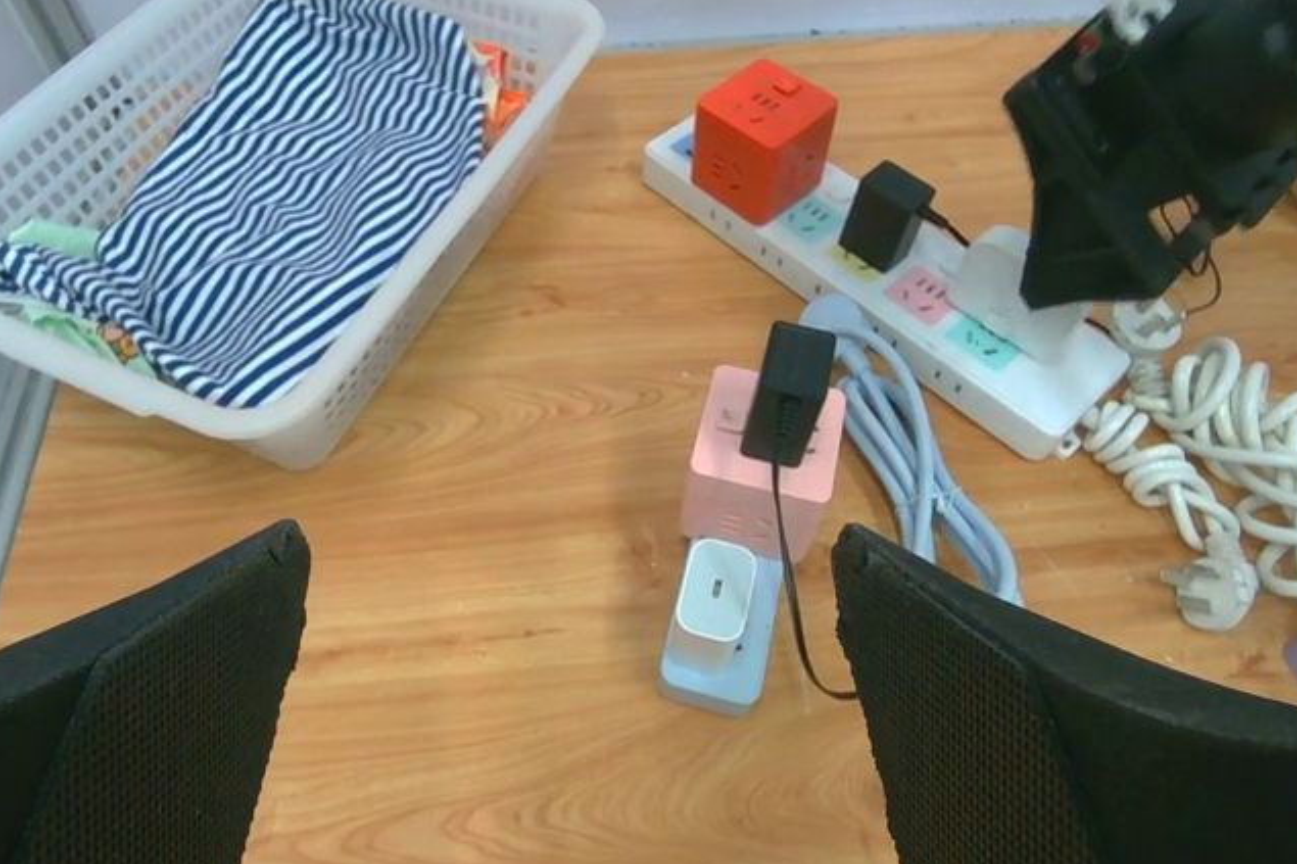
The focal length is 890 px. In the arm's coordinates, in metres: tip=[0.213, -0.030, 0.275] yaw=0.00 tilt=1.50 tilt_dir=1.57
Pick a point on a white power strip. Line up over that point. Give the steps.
White power strip: at (1026, 397)
Going straight down, the gripper lands at: (584, 846)
Error right in the image ≈ 0.225 m
Error up in the image ≈ 0.209 m
Image right, in the arm's axes = (cos(yaw), sin(yaw)) = (cos(0.00), sin(0.00)) = (1.000, 0.000)
Image up, in the arm's axes = (-sin(yaw), cos(yaw)) = (0.000, 1.000)
Move = error right * image right + error up * image up = 0.225 * (1.000, 0.000) + 0.209 * (0.000, 1.000) = (0.225, 0.209) m
Goal = tip + move = (0.213, -0.030) + (0.225, 0.209) = (0.438, 0.179) m
Length of the move = sqrt(0.225^2 + 0.209^2) = 0.307 m
Lined up to begin with (within 0.02 m)? 0.307 >= 0.02, so no
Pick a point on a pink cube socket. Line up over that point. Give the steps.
Pink cube socket: at (724, 509)
Going straight down, the gripper lands at: (584, 846)
Error right in the image ≈ 0.060 m
Error up in the image ≈ 0.125 m
Image right, in the arm's axes = (cos(yaw), sin(yaw)) = (cos(0.00), sin(0.00)) = (1.000, 0.000)
Image up, in the arm's axes = (-sin(yaw), cos(yaw)) = (0.000, 1.000)
Move = error right * image right + error up * image up = 0.060 * (1.000, 0.000) + 0.125 * (0.000, 1.000) = (0.060, 0.125) m
Goal = tip + move = (0.213, -0.030) + (0.060, 0.125) = (0.273, 0.095) m
Length of the move = sqrt(0.060^2 + 0.125^2) = 0.139 m
Lined up to begin with (within 0.02 m)? 0.139 >= 0.02, so no
